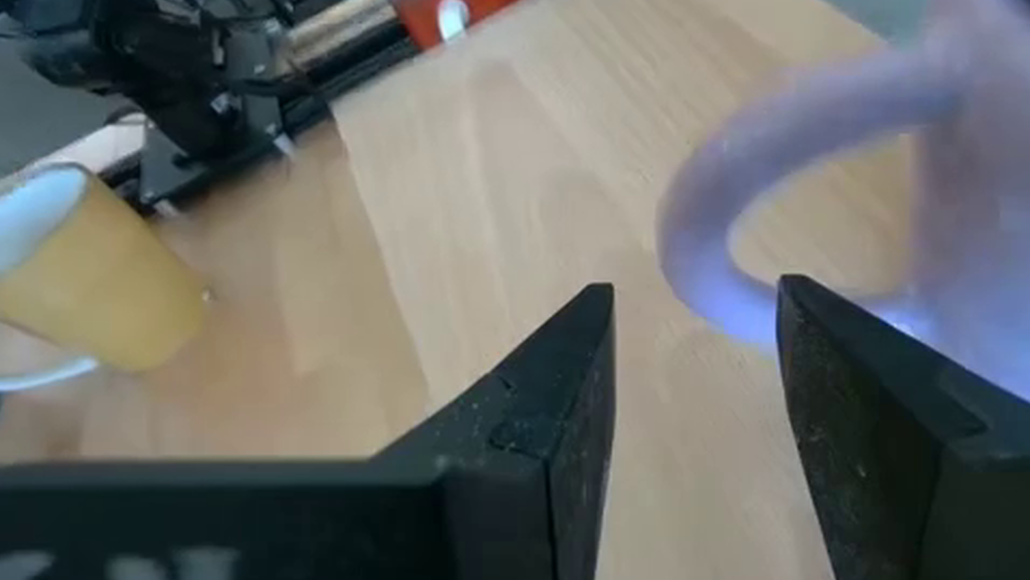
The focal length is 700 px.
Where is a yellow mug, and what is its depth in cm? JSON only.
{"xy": [57, 268], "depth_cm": 38.6}
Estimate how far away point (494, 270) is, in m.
0.228
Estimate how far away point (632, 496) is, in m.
0.166
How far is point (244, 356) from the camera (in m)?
0.441
